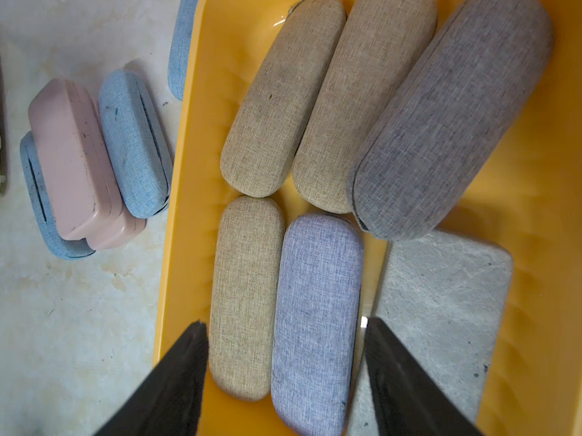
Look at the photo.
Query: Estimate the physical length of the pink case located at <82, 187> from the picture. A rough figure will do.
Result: 17 cm.
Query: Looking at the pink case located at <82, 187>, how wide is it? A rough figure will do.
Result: 7 cm.
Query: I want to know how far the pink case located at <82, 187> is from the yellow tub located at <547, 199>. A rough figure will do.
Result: 38 cm.
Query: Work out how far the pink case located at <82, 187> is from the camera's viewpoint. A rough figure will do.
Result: 29 cm.
